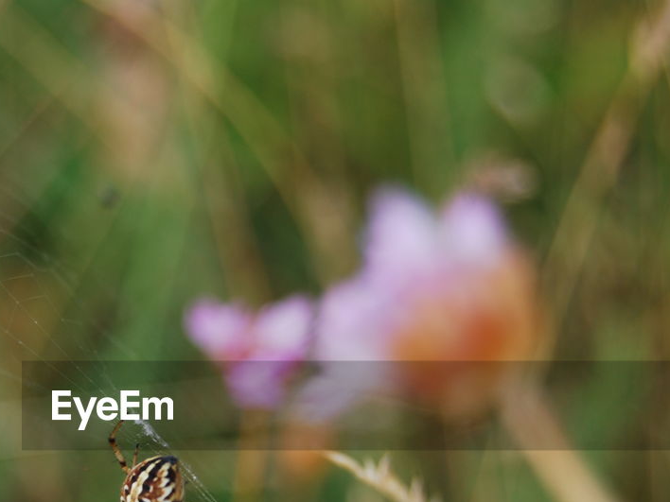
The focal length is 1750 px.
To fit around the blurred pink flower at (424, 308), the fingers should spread 0.8 inches.
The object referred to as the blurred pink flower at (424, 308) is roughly 1.1 inches long.
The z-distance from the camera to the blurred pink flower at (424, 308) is 7.0 inches.
